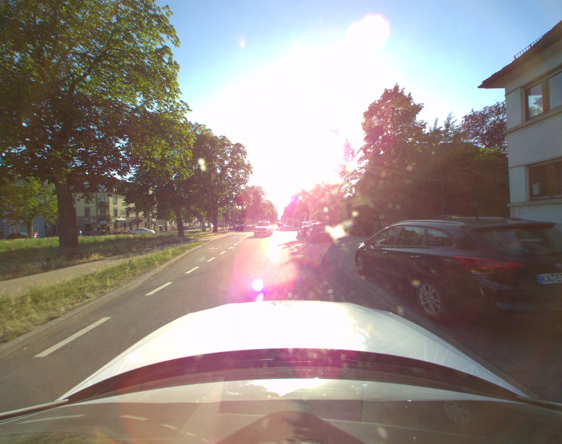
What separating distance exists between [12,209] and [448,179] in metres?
49.4

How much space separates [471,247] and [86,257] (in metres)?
12.3

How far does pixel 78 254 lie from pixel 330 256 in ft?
34.4

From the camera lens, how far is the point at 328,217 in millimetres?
26765

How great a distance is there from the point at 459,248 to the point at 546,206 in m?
8.59

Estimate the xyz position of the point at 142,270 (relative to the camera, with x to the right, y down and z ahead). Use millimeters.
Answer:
(-4349, 1512, 6426)

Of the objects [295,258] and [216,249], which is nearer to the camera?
[295,258]

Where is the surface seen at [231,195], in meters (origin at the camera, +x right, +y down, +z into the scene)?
(-7.61, -3.51, 30.03)

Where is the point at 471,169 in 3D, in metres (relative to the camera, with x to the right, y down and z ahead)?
(11.59, -3.11, 13.05)

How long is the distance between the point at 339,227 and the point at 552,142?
1584 cm

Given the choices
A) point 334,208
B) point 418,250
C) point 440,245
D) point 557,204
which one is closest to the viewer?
point 440,245

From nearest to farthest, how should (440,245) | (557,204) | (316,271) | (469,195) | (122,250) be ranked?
(440,245) < (316,271) < (557,204) < (122,250) < (469,195)

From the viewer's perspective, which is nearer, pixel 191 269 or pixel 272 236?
pixel 191 269

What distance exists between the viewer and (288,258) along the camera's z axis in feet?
29.0

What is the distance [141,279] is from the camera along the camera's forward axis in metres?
5.65

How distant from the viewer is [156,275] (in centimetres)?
635

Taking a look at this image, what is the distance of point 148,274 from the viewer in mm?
6063

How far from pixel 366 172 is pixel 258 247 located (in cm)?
1258

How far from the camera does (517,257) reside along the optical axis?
2417mm

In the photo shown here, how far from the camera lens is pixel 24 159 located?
8.19 m

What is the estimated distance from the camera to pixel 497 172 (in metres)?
12.2

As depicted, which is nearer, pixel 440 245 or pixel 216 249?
pixel 440 245

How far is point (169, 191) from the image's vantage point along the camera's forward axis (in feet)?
60.6
